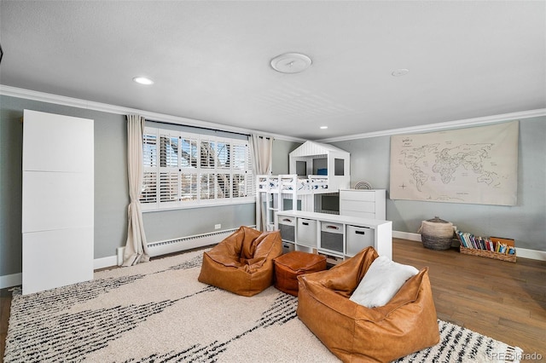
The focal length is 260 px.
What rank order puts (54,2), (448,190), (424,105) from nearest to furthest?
(54,2)
(424,105)
(448,190)

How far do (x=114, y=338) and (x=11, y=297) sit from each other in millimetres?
1712

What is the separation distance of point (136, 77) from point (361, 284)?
293 centimetres

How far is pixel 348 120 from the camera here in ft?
14.8

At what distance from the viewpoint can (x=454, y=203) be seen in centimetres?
471

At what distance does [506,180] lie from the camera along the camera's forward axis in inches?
164

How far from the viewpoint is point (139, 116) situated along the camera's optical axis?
3873 millimetres

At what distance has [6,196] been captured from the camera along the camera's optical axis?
3.00 metres

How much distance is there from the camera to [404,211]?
5309mm

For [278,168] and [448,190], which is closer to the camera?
[448,190]

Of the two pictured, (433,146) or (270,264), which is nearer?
(270,264)

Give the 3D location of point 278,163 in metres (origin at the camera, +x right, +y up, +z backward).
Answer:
(0.13, 0.43, -5.98)

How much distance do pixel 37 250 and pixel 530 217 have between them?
22.2ft

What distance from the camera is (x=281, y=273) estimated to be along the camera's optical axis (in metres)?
2.75

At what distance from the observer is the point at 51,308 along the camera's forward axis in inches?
97.4

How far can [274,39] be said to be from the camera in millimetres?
1879

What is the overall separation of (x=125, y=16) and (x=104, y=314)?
246 cm

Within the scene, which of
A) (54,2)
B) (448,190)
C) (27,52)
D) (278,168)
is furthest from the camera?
(278,168)

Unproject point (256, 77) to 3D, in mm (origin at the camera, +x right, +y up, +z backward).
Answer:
(-167, 1051, -2582)

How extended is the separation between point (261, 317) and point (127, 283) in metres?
1.82

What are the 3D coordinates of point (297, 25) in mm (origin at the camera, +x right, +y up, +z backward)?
(161, 1038, -1703)

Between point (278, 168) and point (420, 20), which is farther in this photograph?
point (278, 168)

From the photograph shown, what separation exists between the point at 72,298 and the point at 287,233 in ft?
8.10
